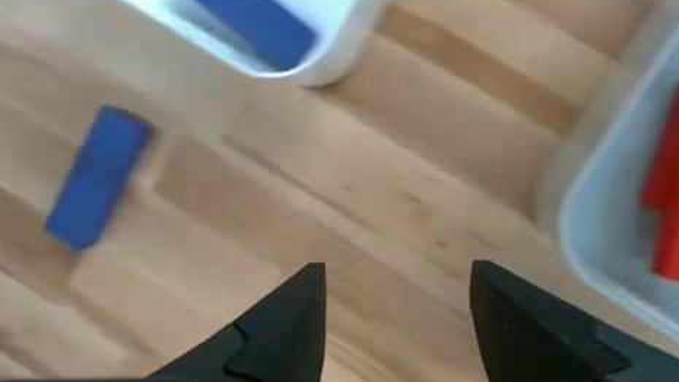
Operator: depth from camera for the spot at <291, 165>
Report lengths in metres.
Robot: 0.252
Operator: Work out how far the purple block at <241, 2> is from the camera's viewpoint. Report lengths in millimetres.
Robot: 233
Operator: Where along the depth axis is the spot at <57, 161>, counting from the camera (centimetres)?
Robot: 27.1
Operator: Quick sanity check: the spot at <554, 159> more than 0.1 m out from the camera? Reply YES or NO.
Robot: YES
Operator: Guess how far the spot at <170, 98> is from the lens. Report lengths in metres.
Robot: 0.260
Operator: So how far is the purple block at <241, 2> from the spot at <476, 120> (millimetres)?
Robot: 130
